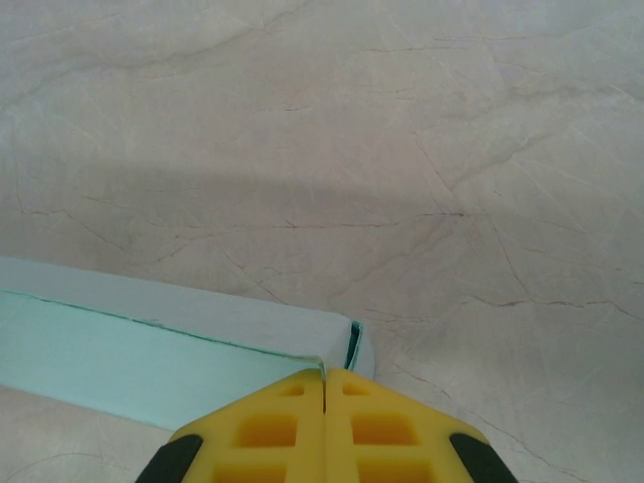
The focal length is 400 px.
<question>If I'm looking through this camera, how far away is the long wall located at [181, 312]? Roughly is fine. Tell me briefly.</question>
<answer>5 in from the camera.</answer>
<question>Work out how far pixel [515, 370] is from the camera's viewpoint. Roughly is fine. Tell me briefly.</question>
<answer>8 in, roughly.</answer>
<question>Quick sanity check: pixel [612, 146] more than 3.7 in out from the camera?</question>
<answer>yep</answer>
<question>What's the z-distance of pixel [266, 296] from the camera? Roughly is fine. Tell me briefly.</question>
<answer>Depth: 9 in.</answer>
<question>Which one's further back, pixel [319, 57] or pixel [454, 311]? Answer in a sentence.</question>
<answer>Pixel [319, 57] is farther.</answer>
